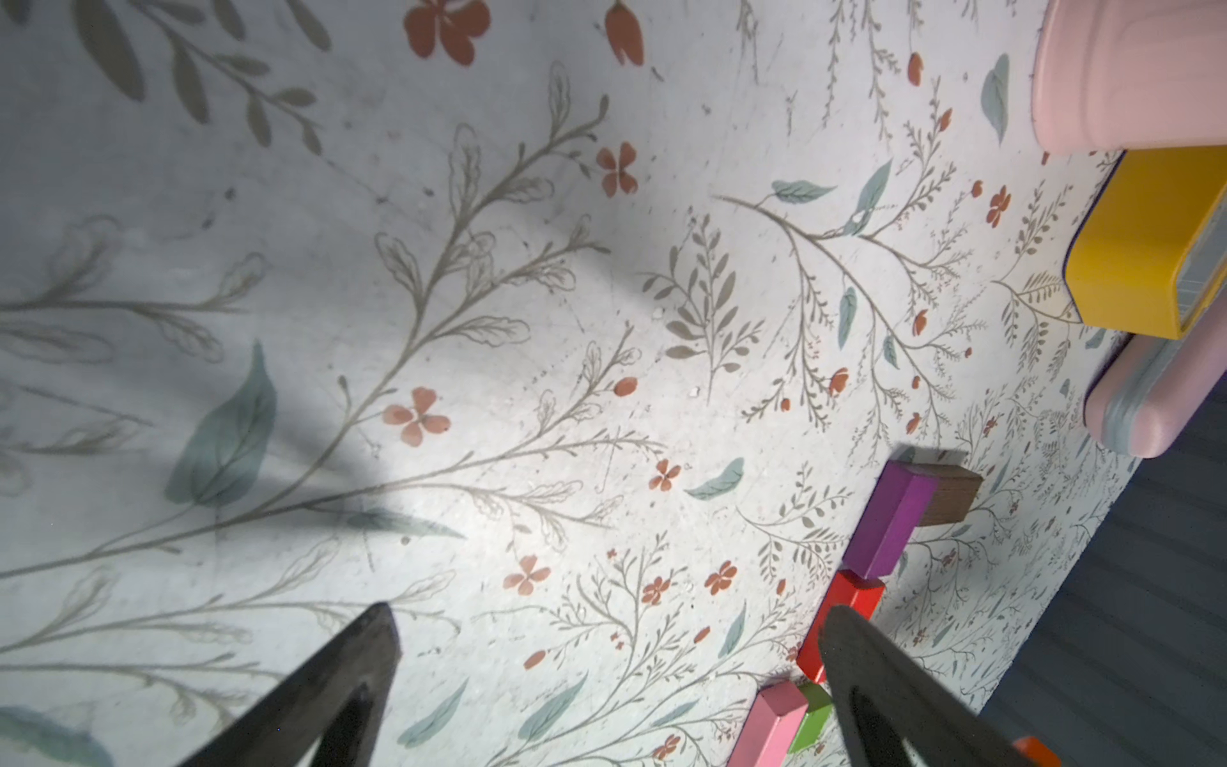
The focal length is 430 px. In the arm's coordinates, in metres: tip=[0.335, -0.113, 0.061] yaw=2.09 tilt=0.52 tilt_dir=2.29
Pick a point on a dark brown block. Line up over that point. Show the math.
Dark brown block: pixel (952, 502)
Where the gripper would land: (542, 512)
Error right in the image ≈ 0.233 m
Error up in the image ≈ -0.066 m (as if seen from straight overhead; perspective puts the point's pixel above the landing spot)
Image right, in the arm's axes = (cos(yaw), sin(yaw)) = (cos(2.09), sin(2.09)) = (-0.496, 0.868)
Image up, in the arm's axes = (-sin(yaw), cos(yaw)) = (-0.868, -0.496)
Move = error right × image right + error up × image up = 0.233 × (-0.496, 0.868) + (-0.066) × (-0.868, -0.496) = (-0.058, 0.235) m
Target = tip + move = (0.335, -0.113) + (-0.058, 0.235) = (0.277, 0.122) m
Distance to move = √((-0.058)² + 0.235²) = 0.242 m
Lined up to begin with (within 0.02 m)? 0.242 ≥ 0.02, so no
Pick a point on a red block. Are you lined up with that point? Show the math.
Red block: pixel (850, 587)
Where the gripper would land: (542, 512)
Error right in the image ≈ 0.162 m
Error up in the image ≈ -0.097 m
Image right, in the arm's axes = (cos(yaw), sin(yaw)) = (cos(2.09), sin(2.09)) = (-0.496, 0.868)
Image up, in the arm's axes = (-sin(yaw), cos(yaw)) = (-0.868, -0.496)
Move = error right × image right + error up × image up = 0.162 × (-0.496, 0.868) + (-0.097) × (-0.868, -0.496) = (0.004, 0.189) m
Target = tip + move = (0.335, -0.113) + (0.004, 0.189) = (0.339, 0.076) m
Distance to move = √(0.004² + 0.189²) = 0.189 m
Lined up (within 0.02 m)? 0.189 ≥ 0.02, so no
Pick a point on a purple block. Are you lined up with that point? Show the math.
Purple block: pixel (901, 496)
Where the gripper would land: (542, 512)
Error right in the image ≈ 0.180 m
Error up in the image ≈ -0.046 m (as if seen from straight overhead; perspective puts the point's pixel above the landing spot)
Image right, in the arm's axes = (cos(yaw), sin(yaw)) = (cos(2.09), sin(2.09)) = (-0.496, 0.868)
Image up, in the arm's axes = (-sin(yaw), cos(yaw)) = (-0.868, -0.496)
Move = error right × image right + error up × image up = 0.180 × (-0.496, 0.868) + (-0.046) × (-0.868, -0.496) = (-0.049, 0.179) m
Target = tip + move = (0.335, -0.113) + (-0.049, 0.179) = (0.286, 0.066) m
Distance to move = √((-0.049)² + 0.179²) = 0.186 m
Lined up (within 0.02 m)? 0.186 ≥ 0.02, so no
